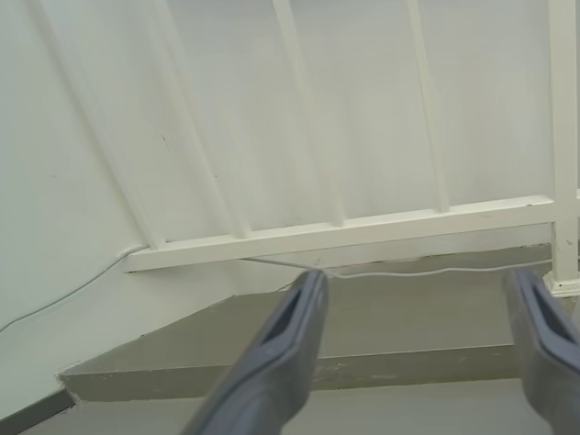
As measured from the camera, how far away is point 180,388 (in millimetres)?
901

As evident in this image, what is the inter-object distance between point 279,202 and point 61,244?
42.9cm

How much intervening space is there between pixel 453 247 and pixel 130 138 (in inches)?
27.06

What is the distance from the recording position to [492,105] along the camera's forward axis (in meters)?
0.847

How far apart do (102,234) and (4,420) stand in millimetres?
403

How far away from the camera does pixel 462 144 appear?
0.898 meters

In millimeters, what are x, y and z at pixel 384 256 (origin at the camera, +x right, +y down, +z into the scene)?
(213, 90, 1005)

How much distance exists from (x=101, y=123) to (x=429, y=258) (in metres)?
0.685

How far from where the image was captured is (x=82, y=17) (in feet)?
2.870

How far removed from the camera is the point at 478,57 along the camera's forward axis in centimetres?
82.2

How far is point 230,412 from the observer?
73 mm

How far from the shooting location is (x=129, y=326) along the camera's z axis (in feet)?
3.357

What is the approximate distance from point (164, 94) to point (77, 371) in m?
0.573

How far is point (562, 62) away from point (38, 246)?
939mm

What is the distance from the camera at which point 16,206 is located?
2.943 ft

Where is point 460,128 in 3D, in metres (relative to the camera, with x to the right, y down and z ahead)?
(0.347, -0.187, 0.886)

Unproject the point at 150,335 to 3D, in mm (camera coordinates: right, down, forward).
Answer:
(-292, 255, 1035)

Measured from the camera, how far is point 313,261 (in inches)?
40.76
